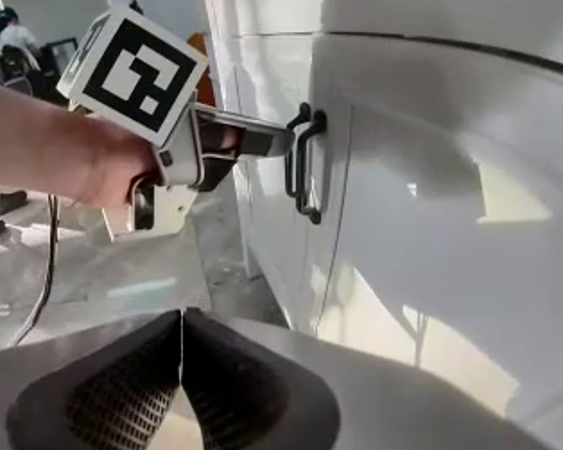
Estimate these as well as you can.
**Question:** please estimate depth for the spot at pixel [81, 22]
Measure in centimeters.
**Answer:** 229.7cm

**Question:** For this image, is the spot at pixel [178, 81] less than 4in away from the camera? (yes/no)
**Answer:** no

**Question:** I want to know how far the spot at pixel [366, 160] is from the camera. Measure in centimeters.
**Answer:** 20.6cm

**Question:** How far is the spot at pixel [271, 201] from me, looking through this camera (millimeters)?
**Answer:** 454mm

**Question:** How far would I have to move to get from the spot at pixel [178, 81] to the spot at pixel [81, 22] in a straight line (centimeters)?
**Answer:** 420.1cm

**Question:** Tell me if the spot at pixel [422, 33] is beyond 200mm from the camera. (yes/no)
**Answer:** no

